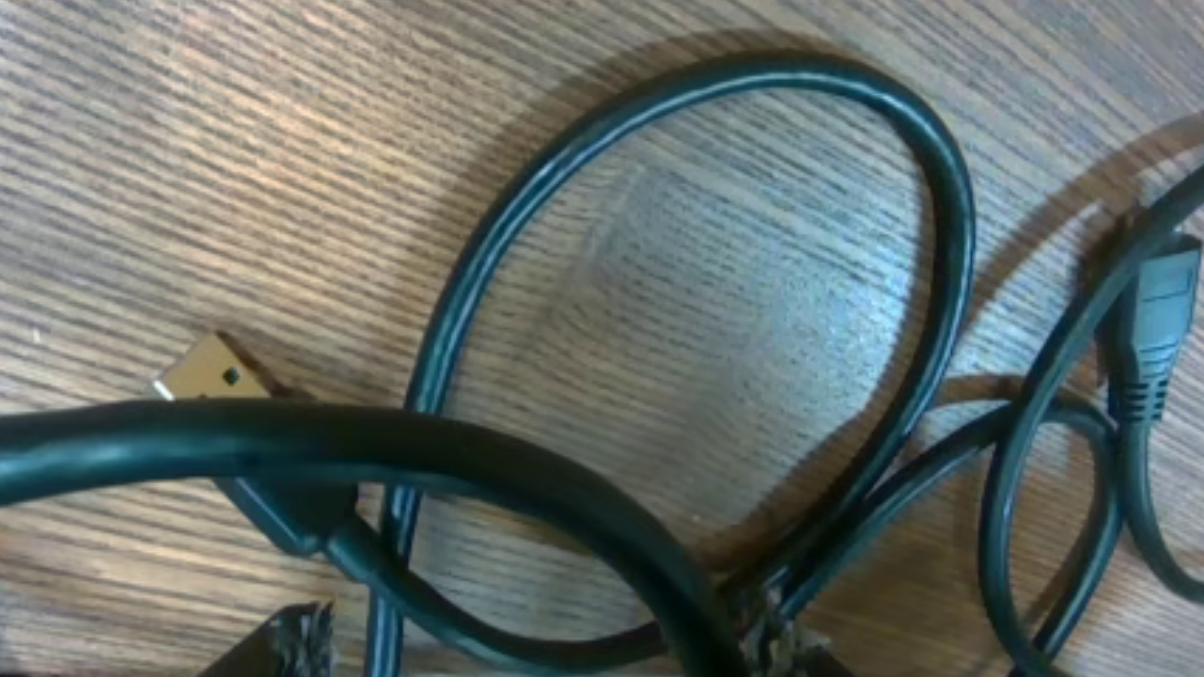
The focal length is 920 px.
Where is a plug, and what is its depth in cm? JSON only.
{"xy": [1146, 331], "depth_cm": 17.4}
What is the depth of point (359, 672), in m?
0.164
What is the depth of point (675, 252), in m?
0.145
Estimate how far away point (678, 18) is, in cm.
12.9
